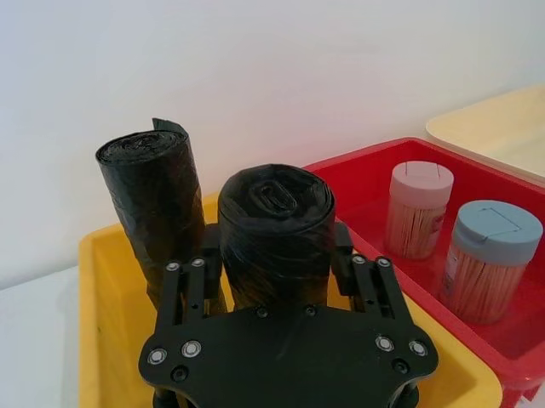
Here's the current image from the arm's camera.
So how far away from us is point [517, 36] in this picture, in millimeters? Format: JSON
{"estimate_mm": 514}
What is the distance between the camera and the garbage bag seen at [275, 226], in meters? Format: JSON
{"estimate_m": 0.13}
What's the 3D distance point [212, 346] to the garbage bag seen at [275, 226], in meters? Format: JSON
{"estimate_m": 0.05}
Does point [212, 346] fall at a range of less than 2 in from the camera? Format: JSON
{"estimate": false}
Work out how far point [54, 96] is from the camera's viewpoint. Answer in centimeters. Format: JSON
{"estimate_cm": 29}
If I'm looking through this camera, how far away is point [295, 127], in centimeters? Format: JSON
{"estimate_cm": 42}
